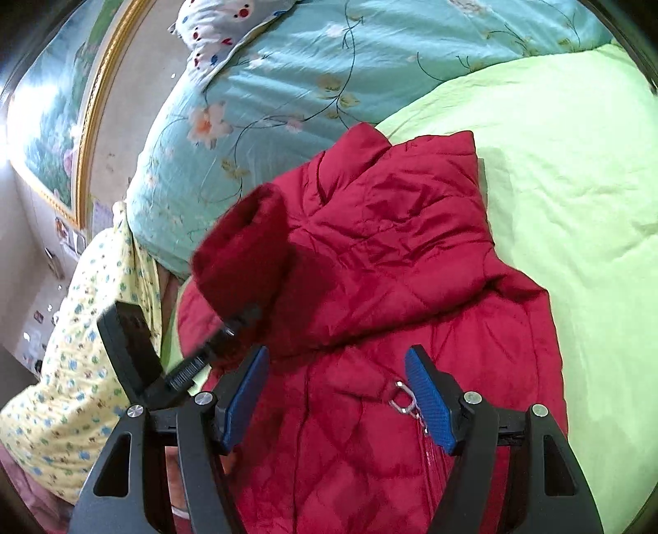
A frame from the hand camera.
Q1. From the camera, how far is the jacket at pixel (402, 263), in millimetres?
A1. The jacket at pixel (402, 263) sits about 203 millimetres away.

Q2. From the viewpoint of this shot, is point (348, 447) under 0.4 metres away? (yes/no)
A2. yes

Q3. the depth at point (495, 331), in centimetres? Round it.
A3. I'd say 13 centimetres.

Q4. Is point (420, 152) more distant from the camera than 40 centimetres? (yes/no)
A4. no

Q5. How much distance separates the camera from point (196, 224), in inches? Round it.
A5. I'd estimate 24 inches.

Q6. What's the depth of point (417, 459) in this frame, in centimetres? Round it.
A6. Its depth is about 13 centimetres.

